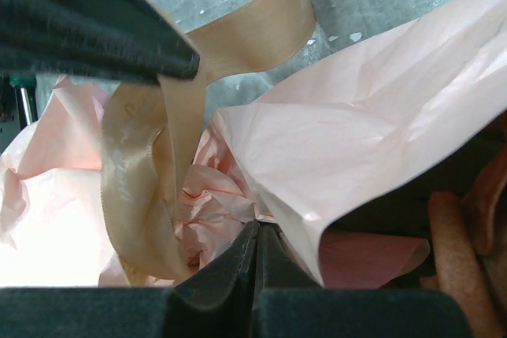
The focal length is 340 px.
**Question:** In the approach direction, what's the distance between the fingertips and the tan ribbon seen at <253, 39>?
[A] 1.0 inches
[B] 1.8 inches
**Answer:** B

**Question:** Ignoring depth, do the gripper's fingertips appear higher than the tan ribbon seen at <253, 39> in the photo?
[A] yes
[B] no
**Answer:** B

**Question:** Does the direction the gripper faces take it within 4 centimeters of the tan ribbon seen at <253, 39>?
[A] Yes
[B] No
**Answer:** B

